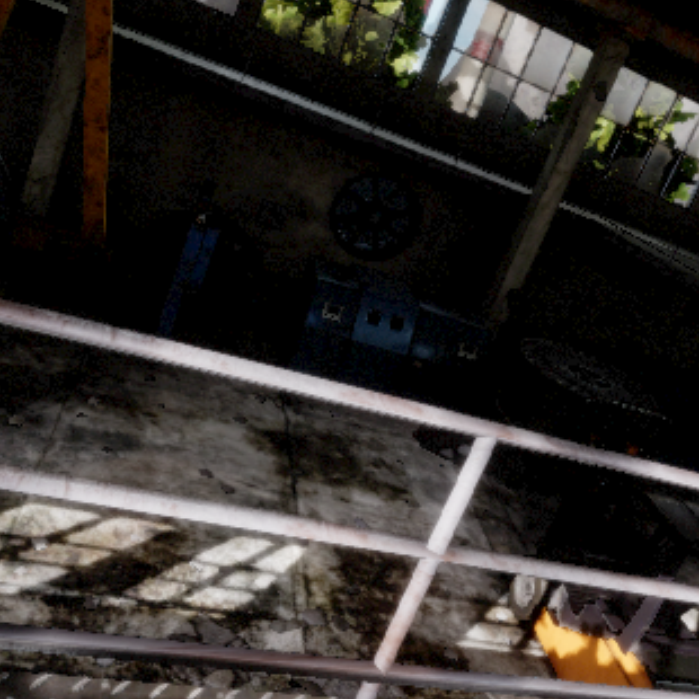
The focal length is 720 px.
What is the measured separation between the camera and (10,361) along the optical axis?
1011 centimetres

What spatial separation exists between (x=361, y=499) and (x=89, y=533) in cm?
347

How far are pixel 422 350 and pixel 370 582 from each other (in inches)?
194

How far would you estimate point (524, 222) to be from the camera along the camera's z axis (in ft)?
48.1

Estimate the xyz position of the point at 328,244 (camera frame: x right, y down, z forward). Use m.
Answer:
(-0.41, -2.55, 17.22)

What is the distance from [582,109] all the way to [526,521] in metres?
8.11

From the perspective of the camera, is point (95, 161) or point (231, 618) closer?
point (231, 618)

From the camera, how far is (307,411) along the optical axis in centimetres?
1163

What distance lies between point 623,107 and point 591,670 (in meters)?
20.0

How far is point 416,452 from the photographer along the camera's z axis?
458 inches

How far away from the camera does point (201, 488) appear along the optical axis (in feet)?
29.6

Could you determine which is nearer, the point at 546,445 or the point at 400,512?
the point at 546,445

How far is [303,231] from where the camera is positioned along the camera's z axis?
55.8ft

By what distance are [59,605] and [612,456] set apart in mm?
6594

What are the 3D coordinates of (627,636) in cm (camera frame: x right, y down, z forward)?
(271, 275, 687)

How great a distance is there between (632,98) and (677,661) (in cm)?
2032

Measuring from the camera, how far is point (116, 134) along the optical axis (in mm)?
15626

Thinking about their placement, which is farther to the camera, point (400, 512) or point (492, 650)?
point (400, 512)

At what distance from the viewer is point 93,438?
9202 mm

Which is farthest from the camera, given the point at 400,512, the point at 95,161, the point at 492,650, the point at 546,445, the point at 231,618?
the point at 95,161

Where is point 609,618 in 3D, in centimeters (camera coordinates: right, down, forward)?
(270, 274, 732)

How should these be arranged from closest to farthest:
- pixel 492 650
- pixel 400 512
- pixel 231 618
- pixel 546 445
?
pixel 546 445
pixel 231 618
pixel 492 650
pixel 400 512

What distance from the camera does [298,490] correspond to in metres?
9.61
